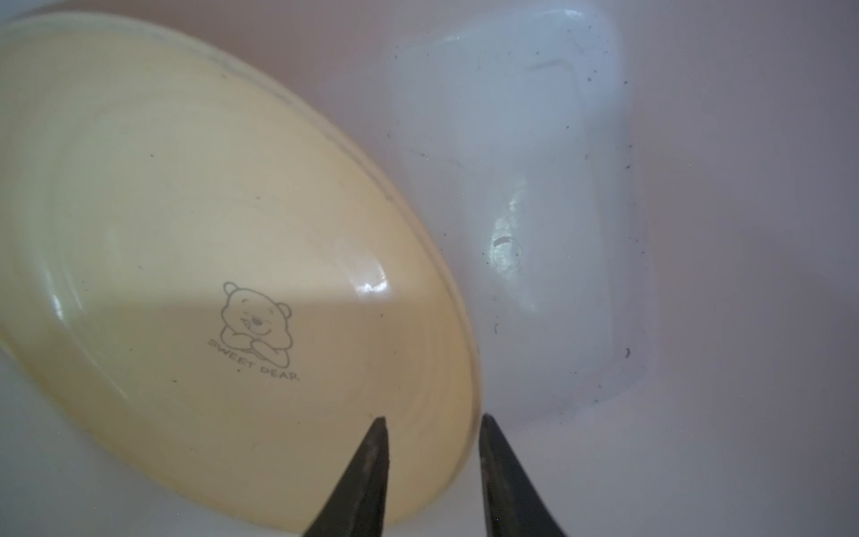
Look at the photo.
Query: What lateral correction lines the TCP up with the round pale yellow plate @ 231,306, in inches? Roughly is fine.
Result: 4 inches to the left
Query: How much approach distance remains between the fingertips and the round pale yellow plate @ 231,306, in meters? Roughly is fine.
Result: 0.06 meters
